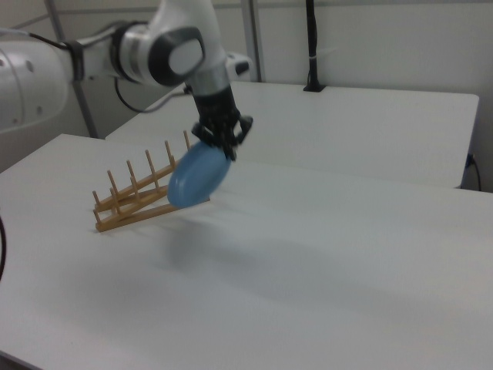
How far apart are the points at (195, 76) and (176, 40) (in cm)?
10.4
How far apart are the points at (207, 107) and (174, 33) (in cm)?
17.3
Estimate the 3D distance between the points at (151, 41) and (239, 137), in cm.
28.5
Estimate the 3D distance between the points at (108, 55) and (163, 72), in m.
0.12
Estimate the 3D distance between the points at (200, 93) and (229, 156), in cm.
17.3
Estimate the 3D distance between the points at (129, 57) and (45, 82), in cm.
19.6
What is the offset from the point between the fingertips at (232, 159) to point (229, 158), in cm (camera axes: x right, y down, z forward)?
-0.4, -0.3, -1.3
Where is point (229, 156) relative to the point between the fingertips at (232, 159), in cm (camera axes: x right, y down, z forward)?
-0.6, -0.7, -1.8
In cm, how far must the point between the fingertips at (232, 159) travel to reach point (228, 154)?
2.3
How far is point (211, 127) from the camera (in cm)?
92.7
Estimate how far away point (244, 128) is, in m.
0.93
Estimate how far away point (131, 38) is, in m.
0.75
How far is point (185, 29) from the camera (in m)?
0.75
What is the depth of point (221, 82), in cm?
84.8
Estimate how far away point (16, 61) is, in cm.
56.2
